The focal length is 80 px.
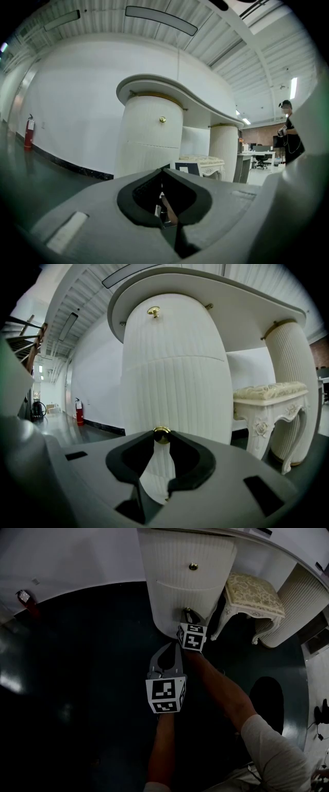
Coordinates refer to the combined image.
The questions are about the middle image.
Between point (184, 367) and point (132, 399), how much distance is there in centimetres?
10.3

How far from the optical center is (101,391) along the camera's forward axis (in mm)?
894

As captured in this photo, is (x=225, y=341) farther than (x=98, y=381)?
No

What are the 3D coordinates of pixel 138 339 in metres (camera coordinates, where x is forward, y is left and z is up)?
(0.136, 0.051, 0.112)

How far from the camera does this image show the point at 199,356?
0.113 m

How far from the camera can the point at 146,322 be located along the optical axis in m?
0.128

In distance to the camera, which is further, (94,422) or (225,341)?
(94,422)

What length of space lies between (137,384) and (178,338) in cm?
10.7

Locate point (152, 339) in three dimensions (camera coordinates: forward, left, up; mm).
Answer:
(122, 20, 97)

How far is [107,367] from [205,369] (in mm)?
1164

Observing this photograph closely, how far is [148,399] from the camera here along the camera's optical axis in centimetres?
12.3

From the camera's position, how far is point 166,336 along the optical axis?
0.382 ft

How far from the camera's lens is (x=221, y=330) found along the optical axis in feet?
0.896

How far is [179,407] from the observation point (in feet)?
0.379

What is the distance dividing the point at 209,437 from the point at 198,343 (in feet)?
0.528

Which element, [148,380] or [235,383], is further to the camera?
[235,383]

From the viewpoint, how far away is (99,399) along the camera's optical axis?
0.905 meters
